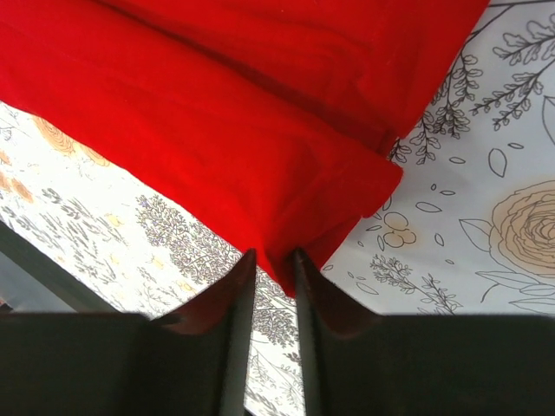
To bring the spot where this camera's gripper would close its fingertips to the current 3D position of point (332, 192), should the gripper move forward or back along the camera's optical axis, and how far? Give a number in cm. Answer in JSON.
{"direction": "back", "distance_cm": 1.8}

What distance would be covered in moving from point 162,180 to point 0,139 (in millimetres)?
196

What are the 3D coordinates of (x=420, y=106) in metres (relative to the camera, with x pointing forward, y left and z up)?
(0.093, -0.039, 0.029)

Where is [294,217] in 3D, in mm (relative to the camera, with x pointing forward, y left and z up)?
(144, -7, -3)

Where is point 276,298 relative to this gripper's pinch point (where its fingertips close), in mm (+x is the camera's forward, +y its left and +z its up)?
(62, 0, -35)

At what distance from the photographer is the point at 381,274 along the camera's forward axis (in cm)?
15.5

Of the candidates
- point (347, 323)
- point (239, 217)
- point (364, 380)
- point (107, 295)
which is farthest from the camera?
point (107, 295)

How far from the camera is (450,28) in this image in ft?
0.266

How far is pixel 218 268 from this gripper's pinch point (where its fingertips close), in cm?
8.7

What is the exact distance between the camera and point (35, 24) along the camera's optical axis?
0.536 ft

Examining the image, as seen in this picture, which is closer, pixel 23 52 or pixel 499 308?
pixel 499 308

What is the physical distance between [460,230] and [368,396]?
102 millimetres

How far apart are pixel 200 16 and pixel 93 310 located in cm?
44.1

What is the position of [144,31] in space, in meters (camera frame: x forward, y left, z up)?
(0.138, 0.054, 0.074)

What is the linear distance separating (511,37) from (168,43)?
0.117m

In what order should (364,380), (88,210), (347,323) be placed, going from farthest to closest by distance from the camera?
(88,210), (347,323), (364,380)

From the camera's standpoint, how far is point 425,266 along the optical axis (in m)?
0.141

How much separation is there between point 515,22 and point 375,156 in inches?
1.99

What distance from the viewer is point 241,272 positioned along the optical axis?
0.112 metres

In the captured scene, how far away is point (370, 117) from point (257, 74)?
0.149 feet

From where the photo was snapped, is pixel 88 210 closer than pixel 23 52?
No

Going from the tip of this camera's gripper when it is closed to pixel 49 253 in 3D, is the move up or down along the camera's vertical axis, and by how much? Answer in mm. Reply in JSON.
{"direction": "down", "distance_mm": 30}

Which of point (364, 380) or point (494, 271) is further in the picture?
point (494, 271)

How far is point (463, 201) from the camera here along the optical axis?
0.385 feet

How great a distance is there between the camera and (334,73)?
0.111 m

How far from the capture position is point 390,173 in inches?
4.65

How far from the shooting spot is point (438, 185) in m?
0.119
